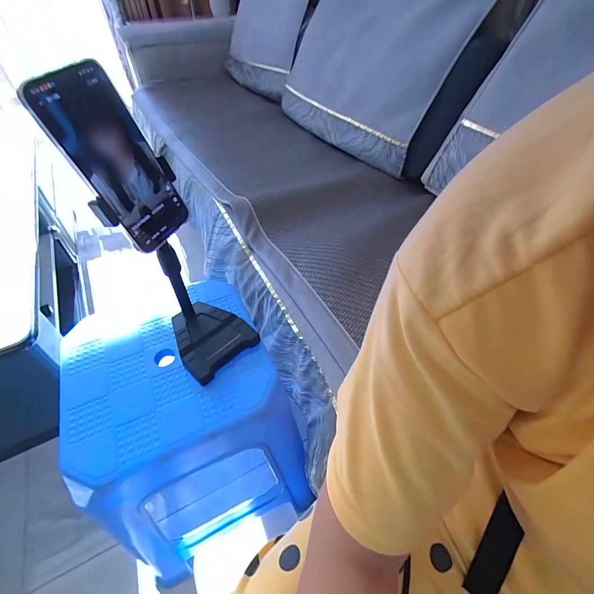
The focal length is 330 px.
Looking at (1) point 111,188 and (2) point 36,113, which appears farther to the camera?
(1) point 111,188

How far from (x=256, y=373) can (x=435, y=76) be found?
0.758 meters

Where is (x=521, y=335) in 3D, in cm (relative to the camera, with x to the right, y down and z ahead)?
(9.6, 1.6, 13.9)

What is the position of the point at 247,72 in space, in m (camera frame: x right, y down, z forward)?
(-0.224, -1.024, 1.486)

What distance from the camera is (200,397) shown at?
0.432m

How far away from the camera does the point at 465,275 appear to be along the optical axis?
0.149 m

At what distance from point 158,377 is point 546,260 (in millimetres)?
453

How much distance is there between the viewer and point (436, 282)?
15.8 centimetres

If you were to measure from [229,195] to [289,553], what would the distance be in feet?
2.325

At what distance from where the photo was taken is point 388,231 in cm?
68.8

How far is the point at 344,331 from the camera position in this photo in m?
0.527

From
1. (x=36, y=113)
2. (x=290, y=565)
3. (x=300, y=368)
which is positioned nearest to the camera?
(x=36, y=113)

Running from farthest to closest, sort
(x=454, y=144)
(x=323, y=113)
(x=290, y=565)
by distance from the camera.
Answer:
(x=323, y=113)
(x=454, y=144)
(x=290, y=565)

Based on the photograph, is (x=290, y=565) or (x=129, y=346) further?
(x=129, y=346)

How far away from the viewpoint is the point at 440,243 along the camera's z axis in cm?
16.3

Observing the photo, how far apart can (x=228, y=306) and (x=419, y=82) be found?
0.681 metres

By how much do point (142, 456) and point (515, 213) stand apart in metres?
0.428

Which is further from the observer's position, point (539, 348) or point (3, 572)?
point (3, 572)

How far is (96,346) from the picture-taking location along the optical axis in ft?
1.593

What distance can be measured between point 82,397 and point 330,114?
0.996 metres

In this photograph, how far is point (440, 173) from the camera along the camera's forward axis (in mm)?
743

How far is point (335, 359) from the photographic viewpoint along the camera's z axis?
0.502m

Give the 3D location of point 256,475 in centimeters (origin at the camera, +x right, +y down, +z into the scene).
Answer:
(-9.5, 42.4, 77.3)
